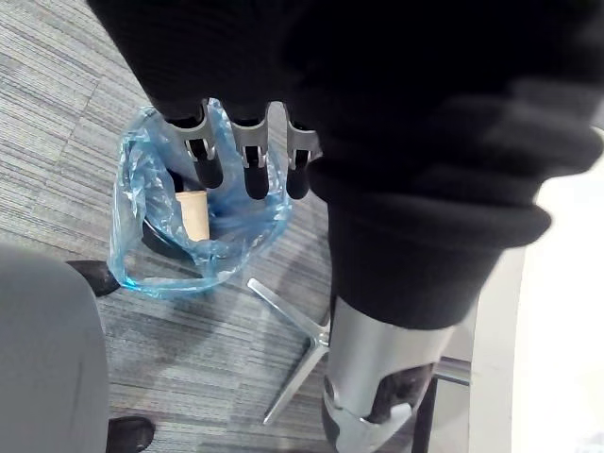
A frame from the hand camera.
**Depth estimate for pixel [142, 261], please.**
about 56.9 cm

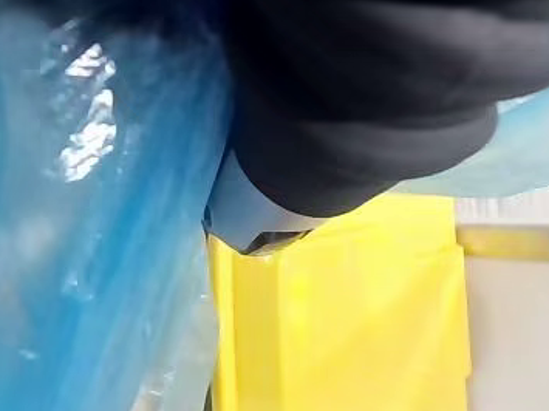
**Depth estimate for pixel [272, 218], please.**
about 9.5 cm

